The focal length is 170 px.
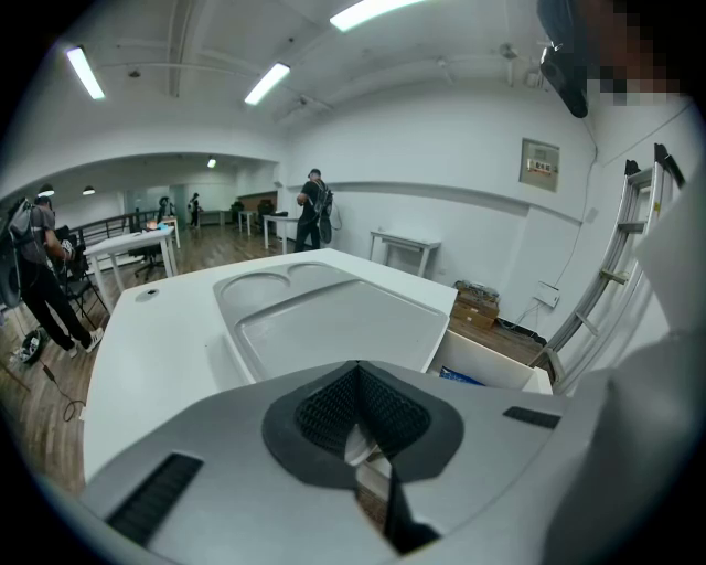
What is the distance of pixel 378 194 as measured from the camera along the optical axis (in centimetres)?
242.1

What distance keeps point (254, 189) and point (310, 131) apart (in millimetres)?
2637

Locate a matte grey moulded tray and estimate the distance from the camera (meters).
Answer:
[343, 327], 0.151 meters

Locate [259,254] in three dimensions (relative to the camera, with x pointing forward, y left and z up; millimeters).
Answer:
(3000, 1895, 489)

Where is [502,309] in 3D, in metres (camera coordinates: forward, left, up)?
(1.718, -1.872, -0.390)

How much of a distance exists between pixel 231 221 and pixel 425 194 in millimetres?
6103

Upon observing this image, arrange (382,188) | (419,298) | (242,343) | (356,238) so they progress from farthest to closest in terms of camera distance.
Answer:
(356,238)
(382,188)
(419,298)
(242,343)

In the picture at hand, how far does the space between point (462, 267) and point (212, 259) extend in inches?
157.27

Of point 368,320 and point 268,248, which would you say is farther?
point 268,248

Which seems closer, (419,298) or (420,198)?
(419,298)

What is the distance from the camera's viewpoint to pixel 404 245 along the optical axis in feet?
6.374

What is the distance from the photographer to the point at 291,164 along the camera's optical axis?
11.074ft

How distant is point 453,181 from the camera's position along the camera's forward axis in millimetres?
1708

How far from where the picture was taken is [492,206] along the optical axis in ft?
5.092

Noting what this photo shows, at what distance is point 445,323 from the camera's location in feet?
0.560

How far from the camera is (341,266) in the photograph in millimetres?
587

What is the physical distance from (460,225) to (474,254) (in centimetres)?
40.3

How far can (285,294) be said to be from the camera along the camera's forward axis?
0.190m
